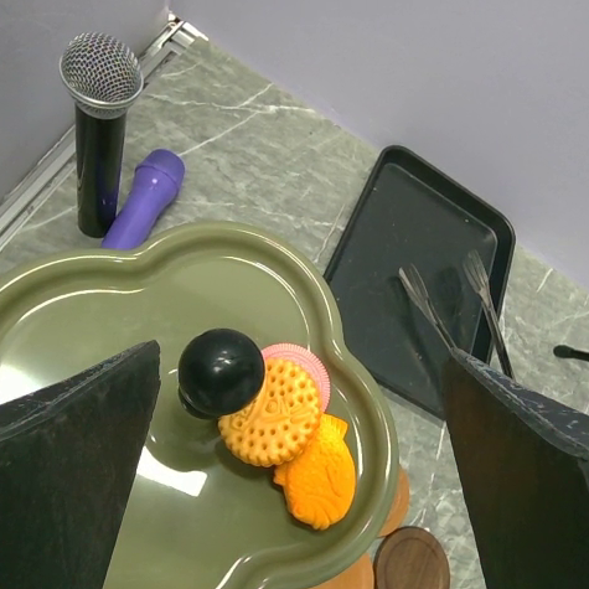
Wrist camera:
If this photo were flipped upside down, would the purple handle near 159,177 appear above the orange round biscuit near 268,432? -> no
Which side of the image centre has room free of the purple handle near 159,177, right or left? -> right
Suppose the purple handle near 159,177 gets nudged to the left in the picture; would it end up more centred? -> no
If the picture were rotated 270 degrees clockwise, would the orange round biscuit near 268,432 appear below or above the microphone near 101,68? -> above
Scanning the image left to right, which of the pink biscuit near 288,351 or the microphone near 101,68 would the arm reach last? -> the pink biscuit
